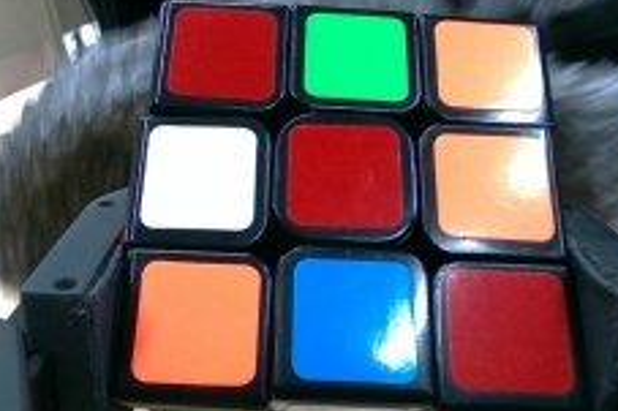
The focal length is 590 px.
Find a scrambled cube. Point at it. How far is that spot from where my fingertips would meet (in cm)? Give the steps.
Where the fingertips would meet: at (320, 254), depth ≈ 11.2 cm
Scrambled cube: at (349, 202), depth ≈ 8.8 cm
Forward = object depth - fingertip depth = 8.8 - 11.2 = -2.4 cm
Right of the fingertips ≈ 0.2 cm
Down from the fingertips ≈ -0.9 cm
Distance = sqrt(forward^2 + right^2 + down^2) = sqrt((-2.4)^2 + 0.2^2 + (-0.9)^2) = 2.6 cm
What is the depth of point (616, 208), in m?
0.13
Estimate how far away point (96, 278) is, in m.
0.08
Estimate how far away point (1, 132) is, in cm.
46.2
